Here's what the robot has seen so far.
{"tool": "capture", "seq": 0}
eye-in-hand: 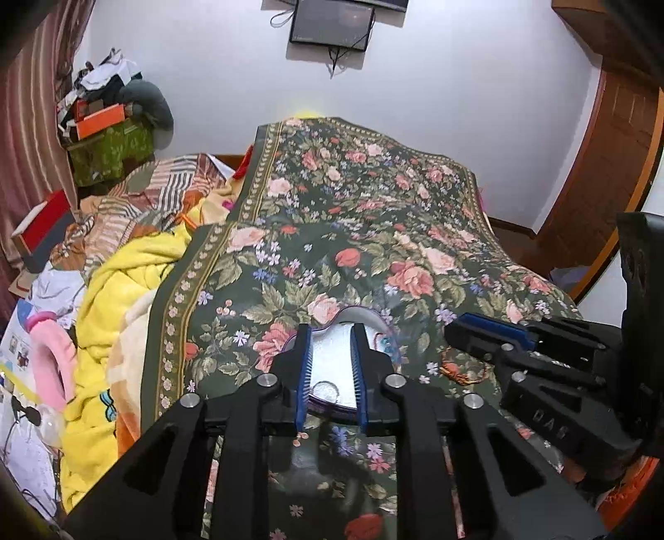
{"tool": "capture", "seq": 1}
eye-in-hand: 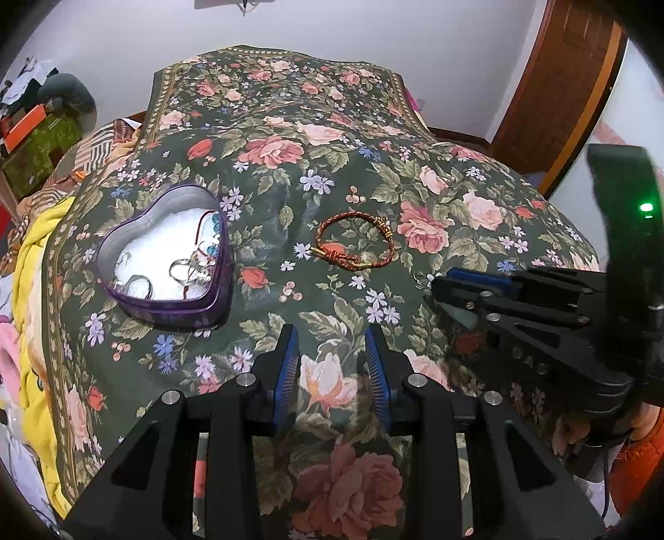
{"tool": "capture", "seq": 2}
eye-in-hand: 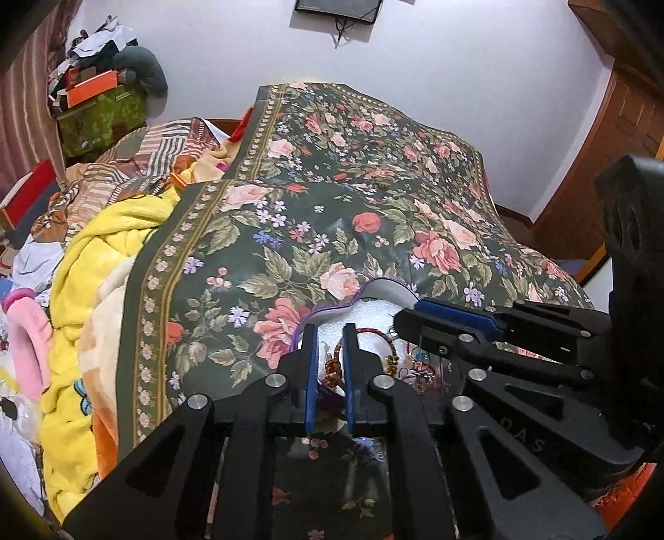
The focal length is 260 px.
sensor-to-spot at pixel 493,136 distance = 132.7 cm
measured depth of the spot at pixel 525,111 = 113.5 cm
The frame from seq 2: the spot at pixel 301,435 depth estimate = 6.7 cm
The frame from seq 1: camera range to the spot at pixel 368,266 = 18.9 cm
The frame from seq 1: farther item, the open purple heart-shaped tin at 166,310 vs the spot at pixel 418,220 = The spot at pixel 418,220
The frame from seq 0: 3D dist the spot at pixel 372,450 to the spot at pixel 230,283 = 20.7 cm
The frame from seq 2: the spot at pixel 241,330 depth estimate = 16.1 cm
